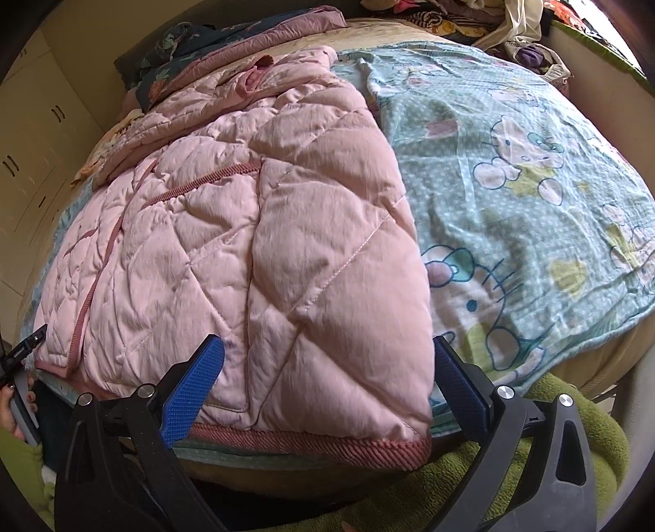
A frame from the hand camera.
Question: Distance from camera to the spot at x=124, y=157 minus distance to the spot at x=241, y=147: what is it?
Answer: It's 11.2 centimetres deeper.

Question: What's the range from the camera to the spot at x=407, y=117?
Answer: The camera is 18.0 centimetres from the spot at x=407, y=117.

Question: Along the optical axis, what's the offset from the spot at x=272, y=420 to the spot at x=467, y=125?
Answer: The spot at x=467, y=125 sits 7.0 centimetres further back.

